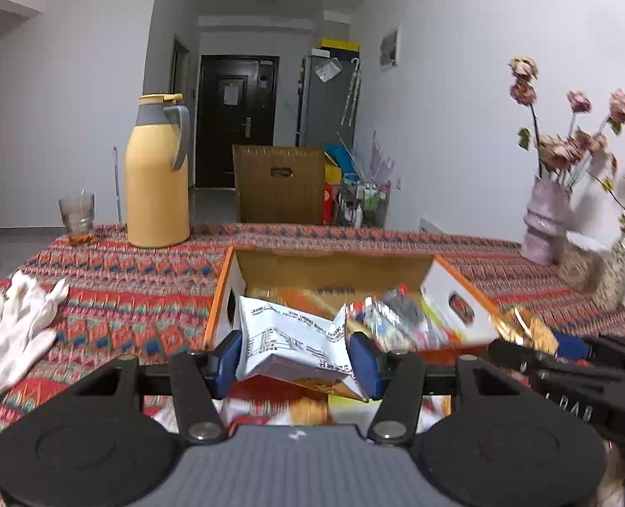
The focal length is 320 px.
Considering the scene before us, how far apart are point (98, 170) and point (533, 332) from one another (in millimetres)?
3085

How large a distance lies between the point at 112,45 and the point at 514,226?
3.135 meters

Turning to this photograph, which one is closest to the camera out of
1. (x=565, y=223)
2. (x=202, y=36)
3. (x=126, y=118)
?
(x=565, y=223)

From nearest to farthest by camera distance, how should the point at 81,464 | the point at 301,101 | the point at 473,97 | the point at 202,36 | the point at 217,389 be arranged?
the point at 81,464 → the point at 217,389 → the point at 473,97 → the point at 301,101 → the point at 202,36

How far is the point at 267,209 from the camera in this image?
1250 mm

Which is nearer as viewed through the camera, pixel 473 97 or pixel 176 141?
pixel 176 141

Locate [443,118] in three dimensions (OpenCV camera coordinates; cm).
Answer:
(69.4, -71.3, 146.5)

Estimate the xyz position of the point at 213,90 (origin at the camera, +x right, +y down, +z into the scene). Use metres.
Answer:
(-1.457, -2.462, 4.145)

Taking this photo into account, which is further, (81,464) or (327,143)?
(327,143)

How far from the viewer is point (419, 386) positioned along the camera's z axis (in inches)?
3.13

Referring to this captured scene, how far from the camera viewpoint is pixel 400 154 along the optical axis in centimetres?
200.5

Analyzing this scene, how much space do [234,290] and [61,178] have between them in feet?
9.894

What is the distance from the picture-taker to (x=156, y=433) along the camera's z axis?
5.1 cm

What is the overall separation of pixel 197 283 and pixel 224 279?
0.475ft

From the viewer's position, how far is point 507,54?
907 millimetres

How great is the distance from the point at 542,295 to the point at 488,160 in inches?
31.95

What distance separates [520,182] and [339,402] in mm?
1107

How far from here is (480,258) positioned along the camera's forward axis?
714mm

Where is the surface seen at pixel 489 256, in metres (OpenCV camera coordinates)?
(0.464, 0.004, 0.739)

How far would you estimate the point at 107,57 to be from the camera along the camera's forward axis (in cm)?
192.6

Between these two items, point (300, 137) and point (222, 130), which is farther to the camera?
point (222, 130)

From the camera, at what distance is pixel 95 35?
179.8 cm

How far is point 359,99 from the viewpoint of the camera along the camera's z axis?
286.7 centimetres
